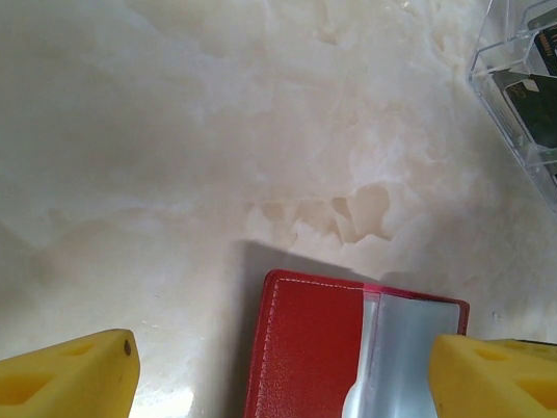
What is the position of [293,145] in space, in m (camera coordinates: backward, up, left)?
(-0.159, 0.025, -0.006)

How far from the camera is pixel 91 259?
115 millimetres

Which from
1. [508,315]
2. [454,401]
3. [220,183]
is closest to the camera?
[454,401]

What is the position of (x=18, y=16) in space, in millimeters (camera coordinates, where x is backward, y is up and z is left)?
(-101, 49, 66)

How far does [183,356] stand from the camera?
0.442 ft

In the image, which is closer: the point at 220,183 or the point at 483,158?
the point at 220,183

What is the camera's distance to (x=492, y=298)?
27.3 centimetres

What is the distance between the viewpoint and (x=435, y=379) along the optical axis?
0.092 meters

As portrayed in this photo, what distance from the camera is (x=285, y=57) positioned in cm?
15.5

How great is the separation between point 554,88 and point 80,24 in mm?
233

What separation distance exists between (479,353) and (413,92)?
15.7cm

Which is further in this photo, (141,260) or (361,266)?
(361,266)

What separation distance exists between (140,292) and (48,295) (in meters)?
0.025

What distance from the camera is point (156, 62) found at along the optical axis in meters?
0.124

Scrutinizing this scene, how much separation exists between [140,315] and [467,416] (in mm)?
92

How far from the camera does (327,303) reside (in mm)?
160

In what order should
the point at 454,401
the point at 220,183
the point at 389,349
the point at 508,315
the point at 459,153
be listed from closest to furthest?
the point at 454,401, the point at 220,183, the point at 389,349, the point at 459,153, the point at 508,315

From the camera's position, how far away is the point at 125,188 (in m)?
0.120

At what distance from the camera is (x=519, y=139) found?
0.920 ft

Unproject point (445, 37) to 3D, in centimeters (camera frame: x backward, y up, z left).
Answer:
(-22.3, 9.5, -9.3)

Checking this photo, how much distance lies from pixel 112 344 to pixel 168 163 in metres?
0.062

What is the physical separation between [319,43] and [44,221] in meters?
0.121

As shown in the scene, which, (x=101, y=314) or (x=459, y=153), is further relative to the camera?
(x=459, y=153)
